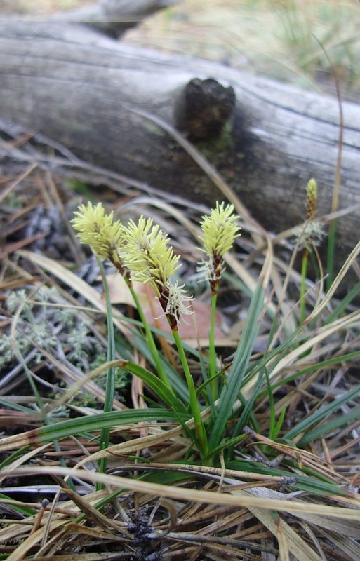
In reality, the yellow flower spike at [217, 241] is 15 millimeters wide.
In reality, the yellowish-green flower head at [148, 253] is 19 millimeters wide.
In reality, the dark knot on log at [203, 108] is 37 millimeters wide.
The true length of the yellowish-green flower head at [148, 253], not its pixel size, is 28 millimeters.
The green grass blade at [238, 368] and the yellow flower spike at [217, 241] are 68 millimeters apart.
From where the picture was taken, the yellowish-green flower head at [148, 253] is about 227 millimeters away.
